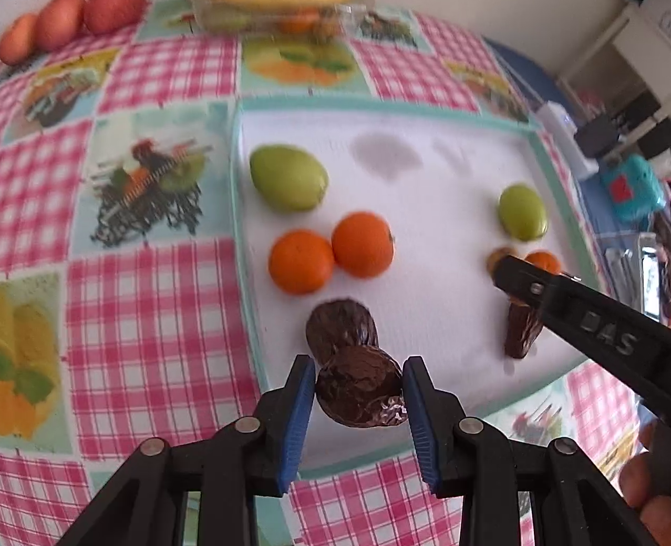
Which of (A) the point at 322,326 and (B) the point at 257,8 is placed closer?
(A) the point at 322,326

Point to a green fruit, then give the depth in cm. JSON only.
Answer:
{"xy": [290, 178], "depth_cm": 17.0}

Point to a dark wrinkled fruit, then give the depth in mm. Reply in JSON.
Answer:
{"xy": [361, 391], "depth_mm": 113}

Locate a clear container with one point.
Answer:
(285,16)

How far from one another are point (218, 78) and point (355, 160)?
13.7cm

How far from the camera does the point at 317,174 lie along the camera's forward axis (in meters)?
0.175

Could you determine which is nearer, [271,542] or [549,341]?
[271,542]

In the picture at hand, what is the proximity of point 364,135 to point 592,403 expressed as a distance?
1.055 ft

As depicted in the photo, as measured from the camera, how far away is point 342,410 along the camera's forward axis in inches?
4.44

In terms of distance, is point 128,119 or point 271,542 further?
point 128,119

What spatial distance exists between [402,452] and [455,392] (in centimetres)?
6.2

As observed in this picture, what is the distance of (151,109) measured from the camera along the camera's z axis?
199 millimetres

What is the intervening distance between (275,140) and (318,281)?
0.375ft

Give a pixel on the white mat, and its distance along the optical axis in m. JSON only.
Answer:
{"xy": [455, 161], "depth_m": 0.253}

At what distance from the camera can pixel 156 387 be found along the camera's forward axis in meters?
0.150

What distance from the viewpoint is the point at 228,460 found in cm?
6.2

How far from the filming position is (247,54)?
0.785ft

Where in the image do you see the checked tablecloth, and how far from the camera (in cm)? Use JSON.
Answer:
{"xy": [138, 317], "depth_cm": 15.9}

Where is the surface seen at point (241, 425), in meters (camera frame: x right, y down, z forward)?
(-0.025, 0.040, 0.076)

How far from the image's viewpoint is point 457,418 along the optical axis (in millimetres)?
78

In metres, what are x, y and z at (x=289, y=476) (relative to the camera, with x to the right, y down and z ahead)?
(-0.012, 0.050, 0.067)

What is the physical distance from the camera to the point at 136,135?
0.191 metres
